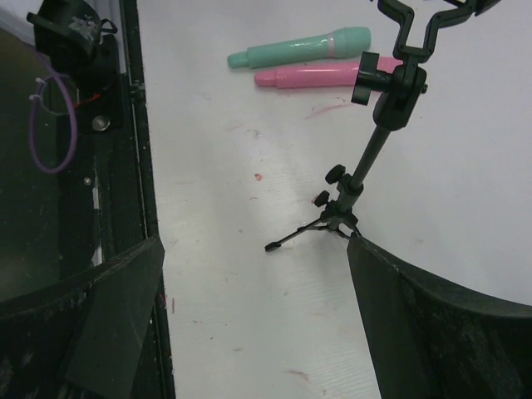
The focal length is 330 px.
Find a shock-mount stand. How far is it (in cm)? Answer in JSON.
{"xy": [401, 87], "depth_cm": 16.7}
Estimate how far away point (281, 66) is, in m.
0.56
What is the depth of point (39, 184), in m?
0.50
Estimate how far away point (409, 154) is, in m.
0.49
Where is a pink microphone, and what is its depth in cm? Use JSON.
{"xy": [329, 74], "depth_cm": 51.8}
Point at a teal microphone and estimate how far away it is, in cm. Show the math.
Location: (346, 41)
Endpoints: (229, 55), (370, 40)
Size in the image = sqrt((370 - 229)**2 + (55 - 40)**2) = 142 px
Real size ~ 23.5 cm
Distance from the camera = focal length * real size / size in the image = 330 * 23.5 / 142 = 54.6 cm
